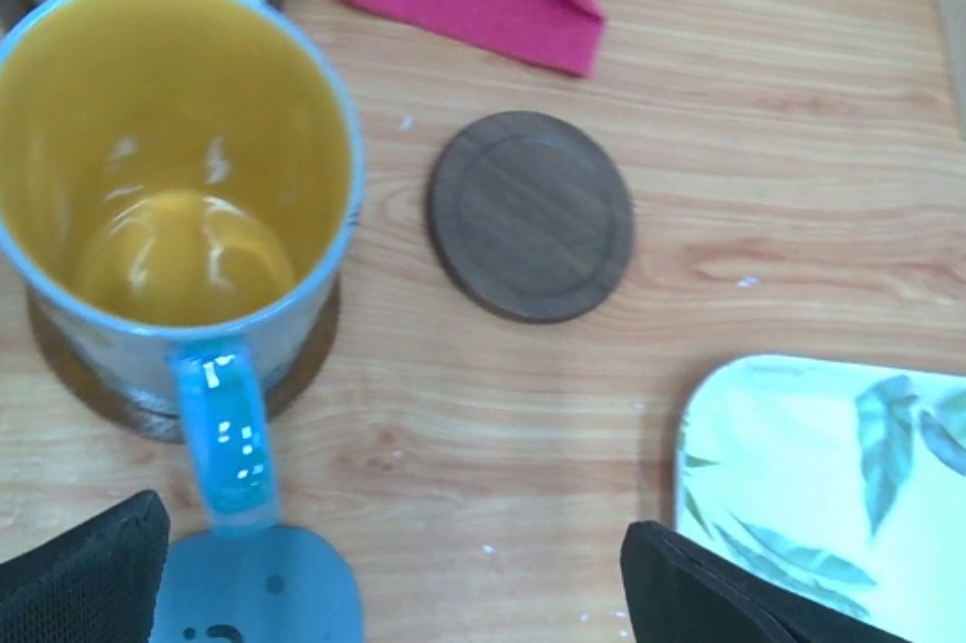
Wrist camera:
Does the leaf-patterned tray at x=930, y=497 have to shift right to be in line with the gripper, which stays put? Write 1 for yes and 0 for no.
0
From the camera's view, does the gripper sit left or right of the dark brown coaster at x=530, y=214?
left
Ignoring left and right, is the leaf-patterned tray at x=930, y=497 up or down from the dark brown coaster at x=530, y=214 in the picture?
down
